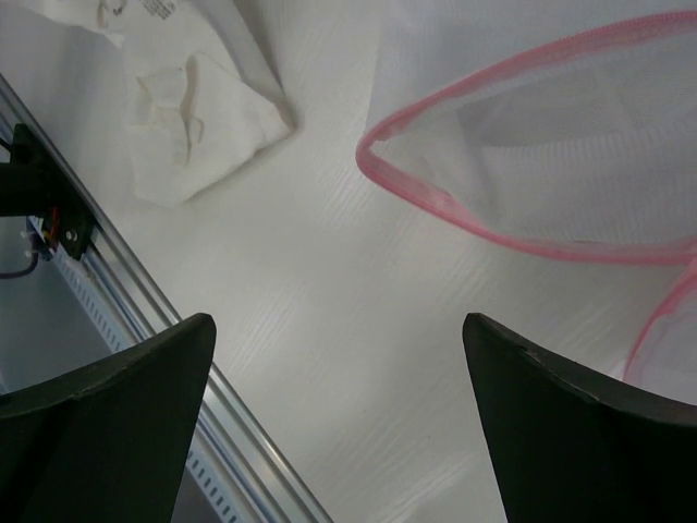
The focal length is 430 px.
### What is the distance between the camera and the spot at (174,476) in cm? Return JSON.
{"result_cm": 11.6}

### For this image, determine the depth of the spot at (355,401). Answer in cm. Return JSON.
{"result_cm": 30.9}

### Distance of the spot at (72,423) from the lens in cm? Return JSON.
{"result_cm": 7.3}

